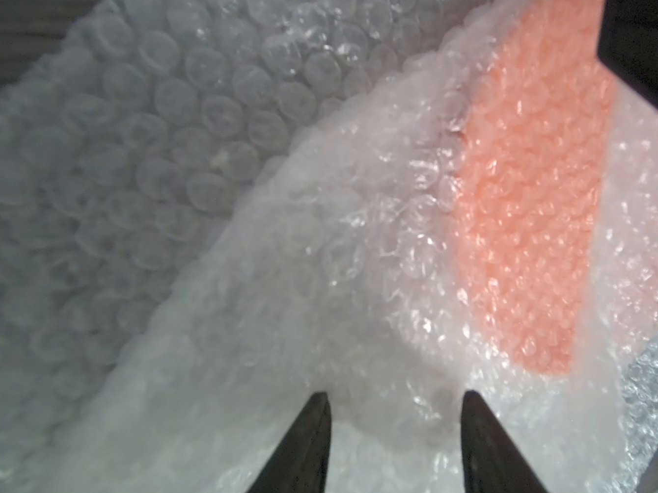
Prompt: For this image, determine the depth of the spot at pixel (48, 306). A rough figure will do.
Response: 4 in

Prompt: If I'm looking through this camera, how far away is the spot at pixel (67, 212)? A rough figure will do.
Response: 4 in

Prompt: Please report the distance between the lens and the spot at pixel (117, 21). A rough figure will do.
Response: 3 in

Prompt: Give the depth of the spot at pixel (61, 137) relative to the camera. A rough figure will do.
Response: 3 in

Prompt: What's the camera depth reading for the spot at pixel (194, 100)? A rough figure will do.
Response: 3 in

Prompt: distance camera the spot at pixel (308, 45)
A rough figure will do.
Response: 3 in

